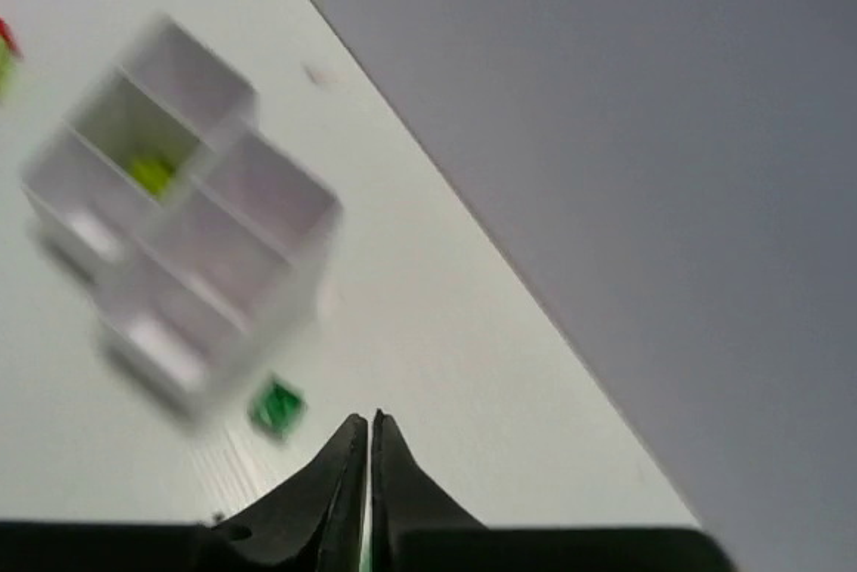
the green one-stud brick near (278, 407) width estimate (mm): 34
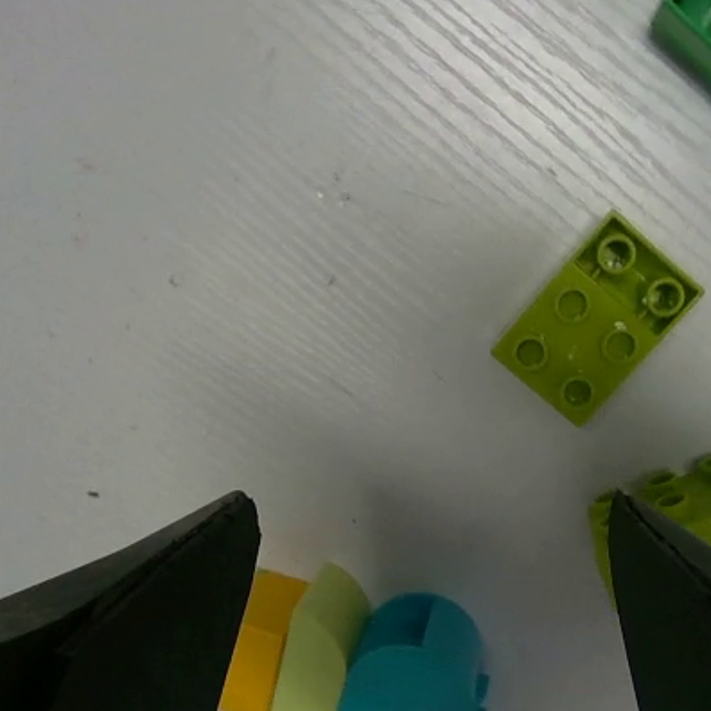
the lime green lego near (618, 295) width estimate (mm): 31
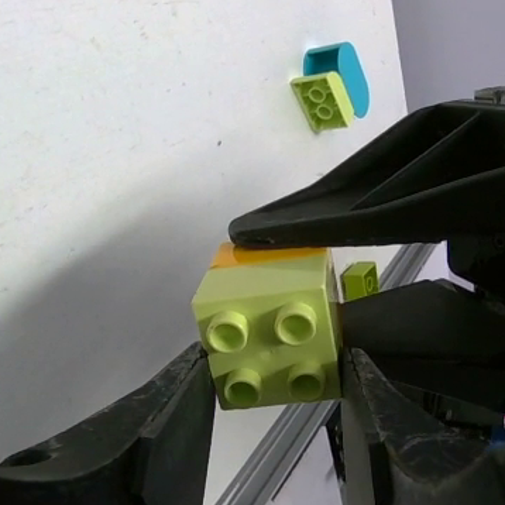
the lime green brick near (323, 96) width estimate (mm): 35
